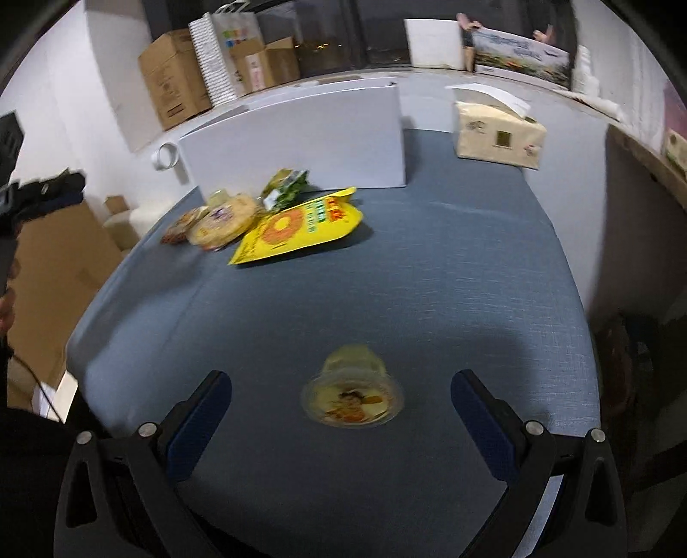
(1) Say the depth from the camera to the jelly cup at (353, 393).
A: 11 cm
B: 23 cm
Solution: A: 11 cm
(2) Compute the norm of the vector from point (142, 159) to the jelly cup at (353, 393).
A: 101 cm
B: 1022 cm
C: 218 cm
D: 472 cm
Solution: A: 101 cm
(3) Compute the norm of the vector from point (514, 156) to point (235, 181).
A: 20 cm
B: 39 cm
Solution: B: 39 cm
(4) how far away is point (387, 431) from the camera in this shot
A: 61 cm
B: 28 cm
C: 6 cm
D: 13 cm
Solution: D: 13 cm
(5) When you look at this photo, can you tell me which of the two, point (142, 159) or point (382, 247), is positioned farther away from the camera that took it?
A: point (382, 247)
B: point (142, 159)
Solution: B: point (142, 159)
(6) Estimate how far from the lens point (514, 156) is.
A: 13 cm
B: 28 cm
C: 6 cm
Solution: B: 28 cm
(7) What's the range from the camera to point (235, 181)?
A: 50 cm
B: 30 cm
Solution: B: 30 cm
